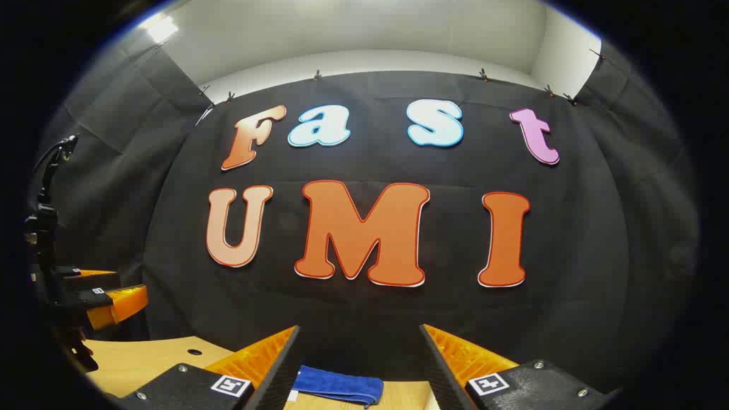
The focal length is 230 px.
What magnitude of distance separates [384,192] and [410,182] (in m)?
0.08

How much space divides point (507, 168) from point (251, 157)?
898 millimetres

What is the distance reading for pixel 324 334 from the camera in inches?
19.93

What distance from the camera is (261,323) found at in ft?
1.76

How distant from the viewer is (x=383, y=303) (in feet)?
1.68

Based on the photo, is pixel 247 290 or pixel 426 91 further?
pixel 426 91

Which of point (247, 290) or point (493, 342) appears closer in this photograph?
point (493, 342)

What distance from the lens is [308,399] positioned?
348mm

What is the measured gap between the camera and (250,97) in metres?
1.04

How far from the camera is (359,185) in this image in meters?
0.65

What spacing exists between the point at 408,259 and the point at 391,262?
0.04 meters

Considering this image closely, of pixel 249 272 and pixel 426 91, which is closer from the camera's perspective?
pixel 249 272

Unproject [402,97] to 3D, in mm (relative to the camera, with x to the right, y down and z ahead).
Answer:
(149, -487, 807)

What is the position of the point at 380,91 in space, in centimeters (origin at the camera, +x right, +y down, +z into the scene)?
(6.7, -54.0, 84.6)

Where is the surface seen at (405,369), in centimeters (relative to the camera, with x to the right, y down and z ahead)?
(11.5, 48.9, 44.7)

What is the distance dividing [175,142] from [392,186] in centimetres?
121.0

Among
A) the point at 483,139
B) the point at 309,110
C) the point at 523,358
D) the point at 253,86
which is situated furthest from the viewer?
the point at 253,86

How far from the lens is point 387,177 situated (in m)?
0.65

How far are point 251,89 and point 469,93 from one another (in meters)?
1.33

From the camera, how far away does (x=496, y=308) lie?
0.45m

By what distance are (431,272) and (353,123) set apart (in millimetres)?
609

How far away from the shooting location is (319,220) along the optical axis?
2.025 ft

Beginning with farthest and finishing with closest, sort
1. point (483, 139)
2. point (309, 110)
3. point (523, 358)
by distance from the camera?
point (309, 110) → point (483, 139) → point (523, 358)
